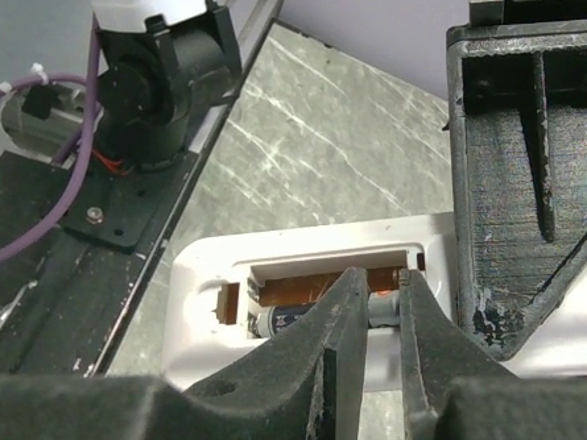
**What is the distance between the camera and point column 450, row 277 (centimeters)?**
14.9 centimeters.

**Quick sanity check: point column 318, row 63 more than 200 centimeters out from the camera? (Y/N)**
N.

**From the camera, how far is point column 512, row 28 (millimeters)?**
144 millimeters.

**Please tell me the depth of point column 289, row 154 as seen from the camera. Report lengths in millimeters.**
568 millimeters.

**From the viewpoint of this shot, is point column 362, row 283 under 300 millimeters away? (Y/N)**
Y.

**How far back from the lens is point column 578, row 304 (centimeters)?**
13.6 centimeters.

